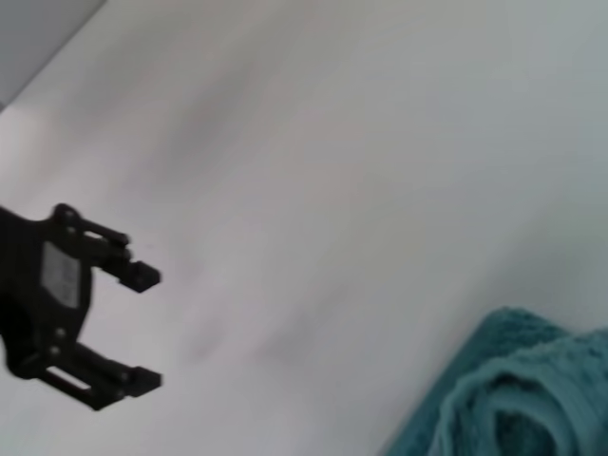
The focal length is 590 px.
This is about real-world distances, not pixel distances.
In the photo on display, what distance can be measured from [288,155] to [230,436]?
16.8 centimetres

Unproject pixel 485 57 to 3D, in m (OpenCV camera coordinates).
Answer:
(0.112, -0.094, 0.337)

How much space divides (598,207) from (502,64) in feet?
0.326

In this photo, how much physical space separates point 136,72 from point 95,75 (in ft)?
0.138

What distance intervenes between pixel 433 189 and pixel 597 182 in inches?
3.03

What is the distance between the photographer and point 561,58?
319 mm

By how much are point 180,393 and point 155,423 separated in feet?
0.074

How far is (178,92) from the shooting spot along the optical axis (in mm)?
433

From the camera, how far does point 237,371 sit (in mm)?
333

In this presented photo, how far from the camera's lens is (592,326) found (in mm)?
268

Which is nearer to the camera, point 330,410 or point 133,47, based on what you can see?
point 330,410

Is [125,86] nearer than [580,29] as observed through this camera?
No

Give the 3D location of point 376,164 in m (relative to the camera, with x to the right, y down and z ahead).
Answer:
(0.051, -0.033, 0.339)

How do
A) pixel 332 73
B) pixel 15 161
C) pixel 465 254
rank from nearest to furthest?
pixel 465 254 < pixel 332 73 < pixel 15 161

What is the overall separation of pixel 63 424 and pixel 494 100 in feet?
1.048

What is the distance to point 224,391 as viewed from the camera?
13.06 inches

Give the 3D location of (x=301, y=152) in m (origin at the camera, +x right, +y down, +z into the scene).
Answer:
(0.008, -0.044, 0.366)

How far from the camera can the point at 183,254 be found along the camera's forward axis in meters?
0.373

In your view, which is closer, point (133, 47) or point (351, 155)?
point (351, 155)

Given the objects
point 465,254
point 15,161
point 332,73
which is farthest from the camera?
point 15,161

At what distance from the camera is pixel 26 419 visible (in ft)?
1.250

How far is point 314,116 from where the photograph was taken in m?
0.372

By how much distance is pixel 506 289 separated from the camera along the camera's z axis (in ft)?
0.942
